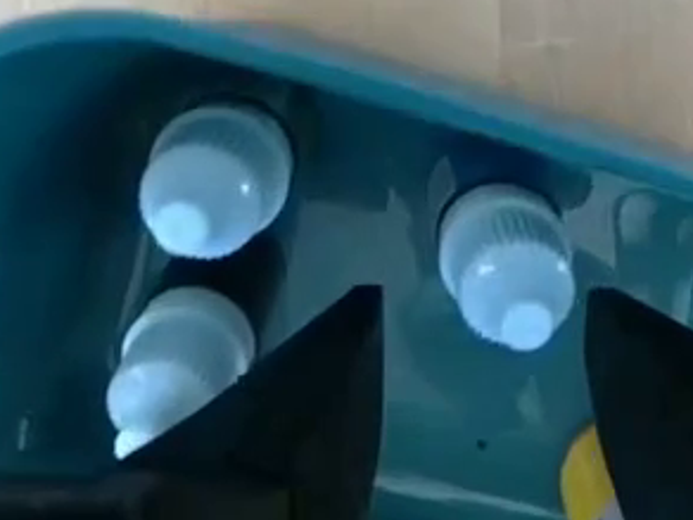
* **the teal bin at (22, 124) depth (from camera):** 9.0 centimeters
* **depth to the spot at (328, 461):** 7.3 centimeters
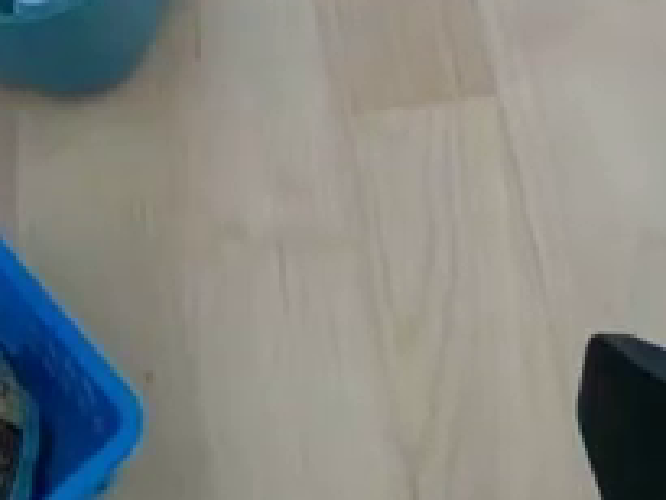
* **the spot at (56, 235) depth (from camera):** 29.5 centimeters
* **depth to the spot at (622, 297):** 28.6 centimeters
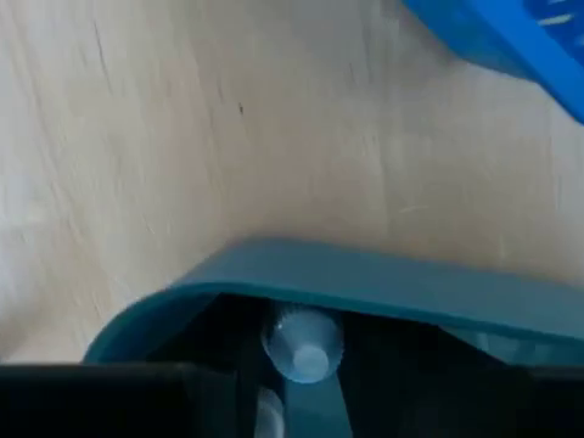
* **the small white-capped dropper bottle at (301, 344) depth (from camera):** 7.5 centimeters
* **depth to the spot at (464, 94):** 11.4 centimeters
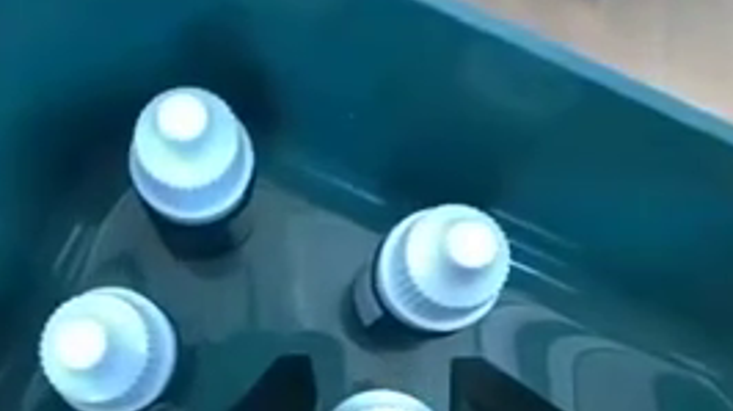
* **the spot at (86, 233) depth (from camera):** 15.4 centimeters
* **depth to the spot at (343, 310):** 15.7 centimeters
